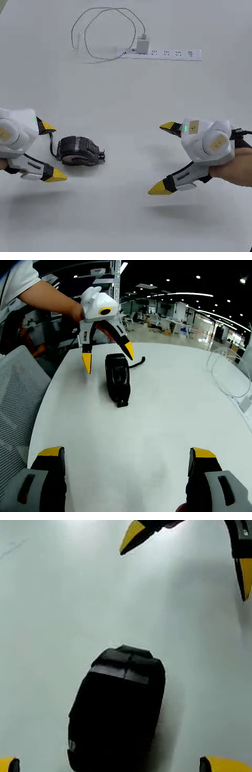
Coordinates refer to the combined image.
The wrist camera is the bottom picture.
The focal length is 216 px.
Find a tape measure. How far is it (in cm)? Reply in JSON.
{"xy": [117, 711], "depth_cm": 10.0}
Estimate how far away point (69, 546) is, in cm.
40.8
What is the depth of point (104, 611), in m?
0.269
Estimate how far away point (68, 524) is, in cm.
51.7
